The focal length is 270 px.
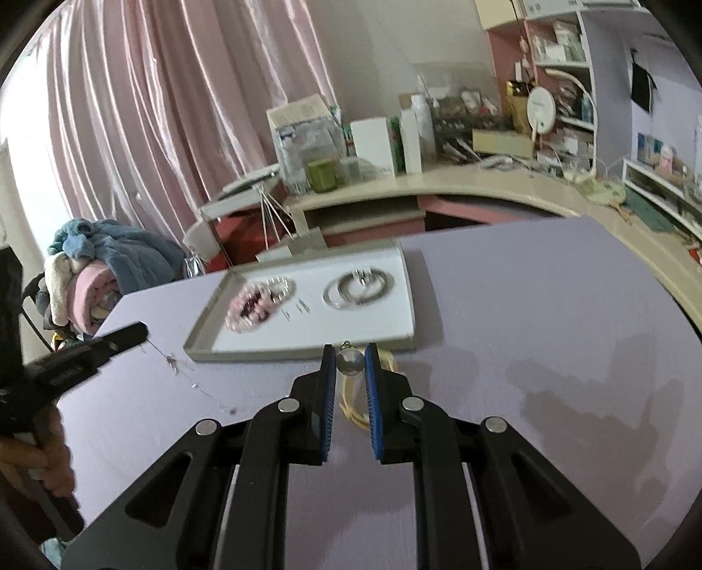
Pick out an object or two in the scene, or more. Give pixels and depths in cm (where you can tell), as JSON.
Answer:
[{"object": "shallow tray", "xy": [410, 307], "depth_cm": 29.1}, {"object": "lilac table", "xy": [527, 307], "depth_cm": 27.1}, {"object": "beaded bracelets", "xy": [259, 301]}, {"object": "small silver pendant", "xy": [350, 362], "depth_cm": 12.0}]

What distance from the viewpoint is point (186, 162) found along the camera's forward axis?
34.38 inches

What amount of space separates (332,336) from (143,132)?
1210mm

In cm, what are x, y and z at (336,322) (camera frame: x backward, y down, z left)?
(-32.5, 4.4, 1.7)

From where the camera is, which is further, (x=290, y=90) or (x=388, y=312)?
(x=290, y=90)

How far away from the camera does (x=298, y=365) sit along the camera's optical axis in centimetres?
28.4

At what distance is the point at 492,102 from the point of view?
2.578 ft

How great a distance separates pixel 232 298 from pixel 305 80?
90.7 cm

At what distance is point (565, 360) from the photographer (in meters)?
0.20

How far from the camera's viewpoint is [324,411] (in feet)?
0.25

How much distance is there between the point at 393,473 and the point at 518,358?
0.528ft

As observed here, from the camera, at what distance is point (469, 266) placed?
352 millimetres

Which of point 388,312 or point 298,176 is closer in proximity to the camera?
point 388,312

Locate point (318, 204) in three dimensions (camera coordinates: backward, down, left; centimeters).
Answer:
(-71.1, -21.8, 8.8)

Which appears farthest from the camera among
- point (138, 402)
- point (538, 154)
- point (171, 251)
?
point (171, 251)

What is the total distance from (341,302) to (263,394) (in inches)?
6.01

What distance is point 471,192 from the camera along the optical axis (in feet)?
2.02

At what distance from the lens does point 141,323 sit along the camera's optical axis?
172 millimetres
